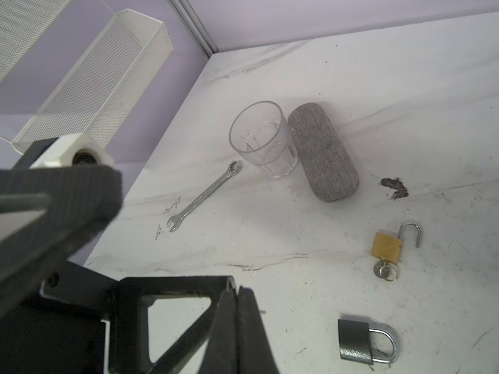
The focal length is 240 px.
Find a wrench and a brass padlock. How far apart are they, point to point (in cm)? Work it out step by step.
Wrench: pixel (235, 166), depth ≈ 43.8 cm
Brass padlock: pixel (387, 245), depth ≈ 25.7 cm
Difference in the image plane ≈ 18.0 cm
Depth difference = 43.8 - 25.7 = 18.1 cm
Distance = √(difference in the image plane² + depth difference²) = √(18.0² + 18.1²) = 25.5 cm
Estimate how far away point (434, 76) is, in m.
0.329
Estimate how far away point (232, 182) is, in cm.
42.8
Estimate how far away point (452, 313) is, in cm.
21.6
